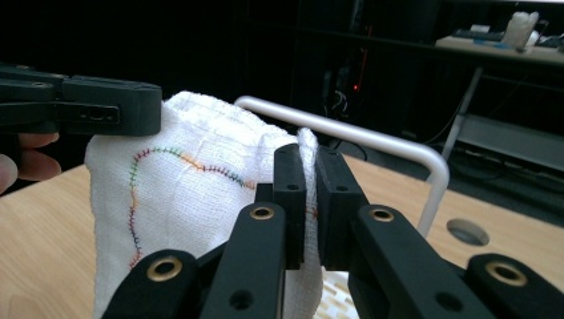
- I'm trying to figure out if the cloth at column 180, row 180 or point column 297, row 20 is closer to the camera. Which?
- The cloth at column 180, row 180.
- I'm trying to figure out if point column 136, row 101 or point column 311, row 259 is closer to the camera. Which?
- Point column 311, row 259.
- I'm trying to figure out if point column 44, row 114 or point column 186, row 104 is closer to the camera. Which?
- Point column 44, row 114.
